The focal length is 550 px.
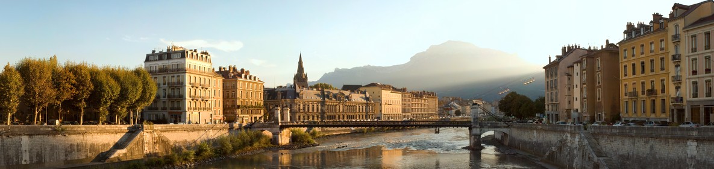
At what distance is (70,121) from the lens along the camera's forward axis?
6925 cm

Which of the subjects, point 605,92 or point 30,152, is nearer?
point 30,152

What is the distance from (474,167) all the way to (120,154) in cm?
3180

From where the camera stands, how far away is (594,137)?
4059 centimetres

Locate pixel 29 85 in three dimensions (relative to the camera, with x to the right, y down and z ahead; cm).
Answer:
(-2943, 8, 4966)

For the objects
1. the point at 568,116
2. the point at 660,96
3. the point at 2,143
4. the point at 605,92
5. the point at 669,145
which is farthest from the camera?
the point at 568,116

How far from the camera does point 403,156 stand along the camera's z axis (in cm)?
6191

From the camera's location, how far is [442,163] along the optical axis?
174 ft

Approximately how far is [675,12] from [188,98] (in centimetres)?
6091

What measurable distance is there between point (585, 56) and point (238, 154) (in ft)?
133

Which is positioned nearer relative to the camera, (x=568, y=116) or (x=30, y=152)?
(x=30, y=152)

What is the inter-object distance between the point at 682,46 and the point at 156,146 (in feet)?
159

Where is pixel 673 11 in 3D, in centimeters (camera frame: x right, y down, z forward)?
(2778, -638, 4856)

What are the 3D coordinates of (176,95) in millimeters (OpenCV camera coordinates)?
(-25884, 1510, 79188)

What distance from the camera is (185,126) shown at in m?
61.2

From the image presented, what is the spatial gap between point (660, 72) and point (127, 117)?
63364mm

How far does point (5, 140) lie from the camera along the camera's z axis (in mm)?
41281

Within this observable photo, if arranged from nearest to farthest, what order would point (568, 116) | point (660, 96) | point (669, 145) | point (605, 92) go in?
point (669, 145) < point (660, 96) < point (605, 92) < point (568, 116)

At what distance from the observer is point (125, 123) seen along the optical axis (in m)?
65.5

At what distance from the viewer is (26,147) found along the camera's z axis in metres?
42.8

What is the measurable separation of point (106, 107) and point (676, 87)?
5424 cm

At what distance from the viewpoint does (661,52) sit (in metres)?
47.7

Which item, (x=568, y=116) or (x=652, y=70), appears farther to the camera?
(x=568, y=116)
